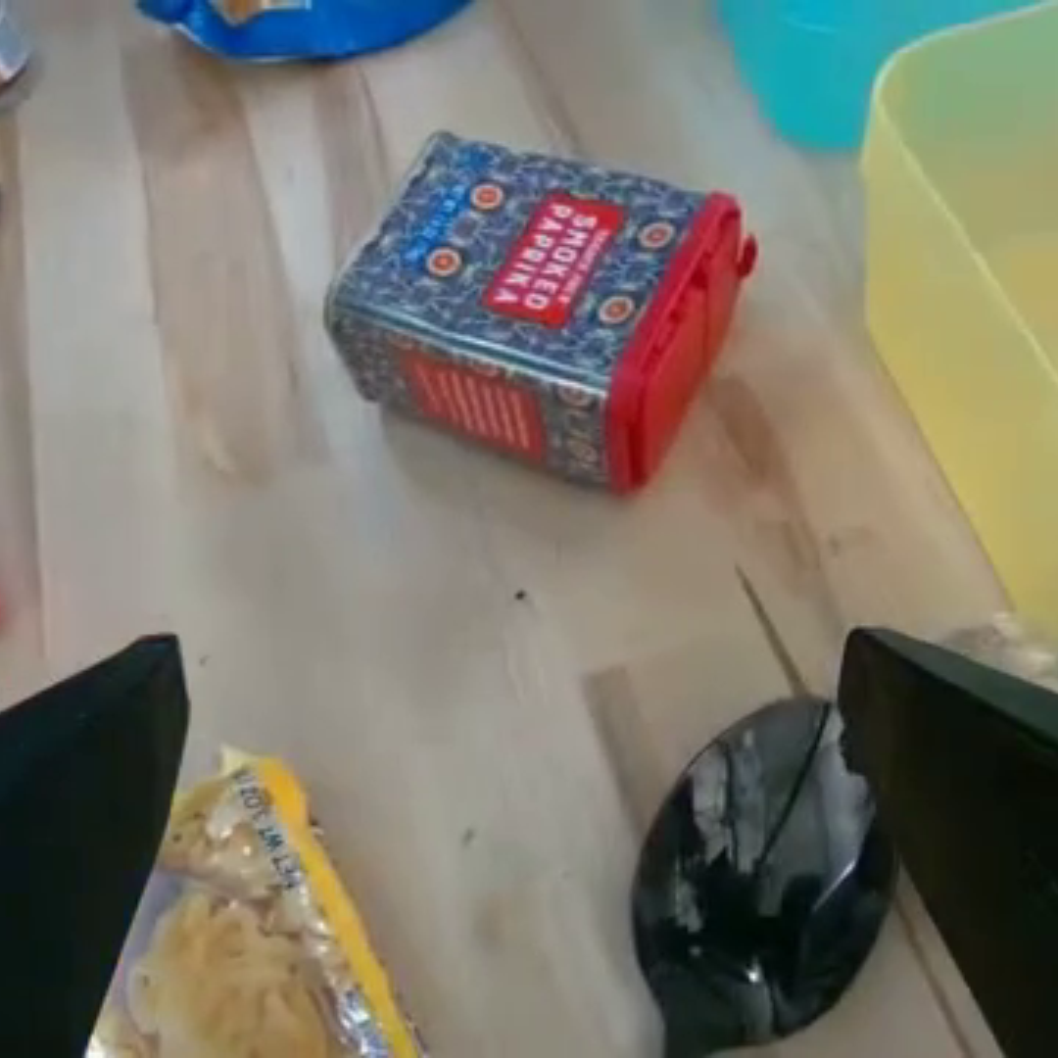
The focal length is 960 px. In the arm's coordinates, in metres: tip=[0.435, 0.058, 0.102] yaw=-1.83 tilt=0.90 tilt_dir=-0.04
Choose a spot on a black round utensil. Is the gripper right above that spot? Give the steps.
Black round utensil: pixel (768, 862)
Spot straight below the gripper: (631, 855)
Error right in the image ≈ 0.026 m
Error up in the image ≈ -0.005 m
Image right, in the arm's axes = (cos(yaw), sin(yaw)) = (cos(-1.83), sin(-1.83)) = (-0.256, -0.967)
Image up, in the arm's axes = (-sin(yaw), cos(yaw)) = (0.967, -0.256)
Move = error right · image right + error up · image up = 0.026 · (-0.256, -0.967) + (-0.005) · (0.967, -0.256) = (-0.011, -0.024) m
Goal = tip + move = (0.435, 0.058) + (-0.011, -0.024) = (0.424, 0.034) m
Distance to move = √((-0.011)² + (-0.024)²) = 0.026 m
Lined up (within 0.02 m)? 0.026 ≥ 0.02, so no
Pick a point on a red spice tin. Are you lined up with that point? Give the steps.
Red spice tin: pixel (533, 292)
Spot straight below the gripper: (631, 855)
Error right in the image ≈ -0.008 m
Error up in the image ≈ 0.115 m
Image right, in the arm's axes = (cos(yaw), sin(yaw)) = (cos(-1.83), sin(-1.83)) = (-0.256, -0.967)
Image up, in the arm's axes = (-sin(yaw), cos(yaw)) = (0.967, -0.256)
Move = error right · image right + error up · image up = -0.008 · (-0.256, -0.967) + 0.115 · (0.967, -0.256) = (0.113, -0.022) m
Goal = tip + move = (0.435, 0.058) + (0.113, -0.022) = (0.548, 0.036) m
Distance to move = √(0.113² + (-0.022)²) = 0.115 m
Lined up (within 0.02 m)? 0.115 ≥ 0.02, so no
